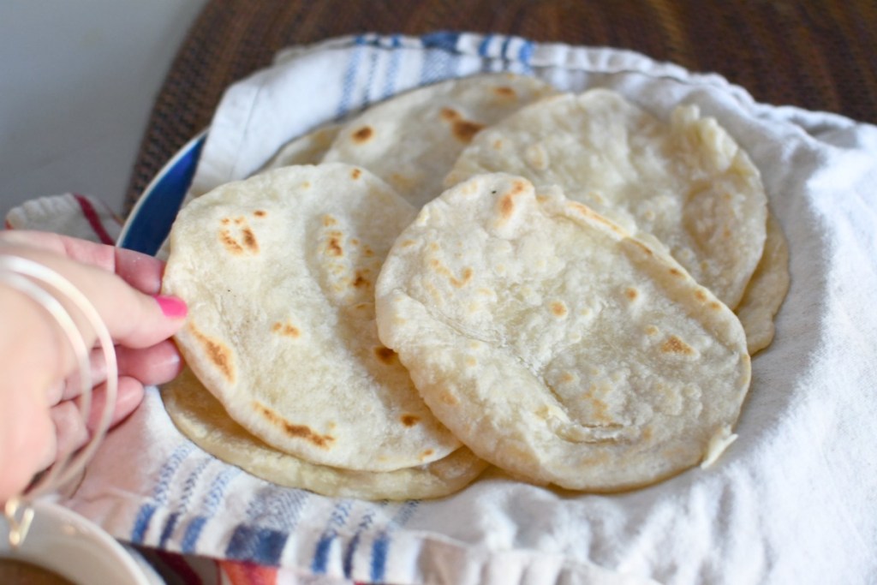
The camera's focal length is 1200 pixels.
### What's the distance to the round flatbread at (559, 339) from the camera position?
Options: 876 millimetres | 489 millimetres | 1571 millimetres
489 millimetres

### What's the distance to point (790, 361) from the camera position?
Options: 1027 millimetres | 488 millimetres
488 millimetres

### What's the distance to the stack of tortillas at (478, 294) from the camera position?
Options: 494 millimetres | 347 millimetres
494 millimetres

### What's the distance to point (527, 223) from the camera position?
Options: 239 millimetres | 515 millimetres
515 millimetres

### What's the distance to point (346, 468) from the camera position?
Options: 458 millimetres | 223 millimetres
458 millimetres

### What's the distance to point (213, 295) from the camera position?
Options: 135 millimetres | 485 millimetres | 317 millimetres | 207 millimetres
485 millimetres

